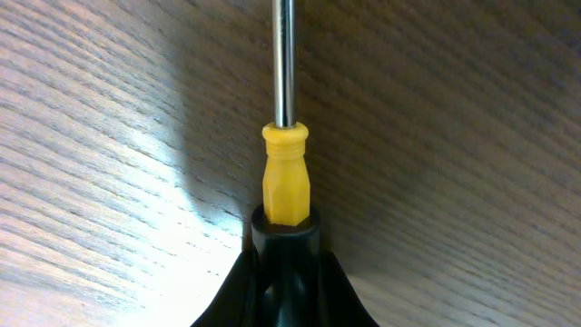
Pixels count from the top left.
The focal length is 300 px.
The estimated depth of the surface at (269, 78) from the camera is 7 centimeters.
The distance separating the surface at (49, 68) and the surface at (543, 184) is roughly 14 centimeters.
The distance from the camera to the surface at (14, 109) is 8 centimeters.
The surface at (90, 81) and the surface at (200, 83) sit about 3 centimeters from each other.
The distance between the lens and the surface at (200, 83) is 7 centimeters.
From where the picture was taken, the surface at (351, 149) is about 8 centimeters away.
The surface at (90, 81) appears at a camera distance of 7 centimeters.
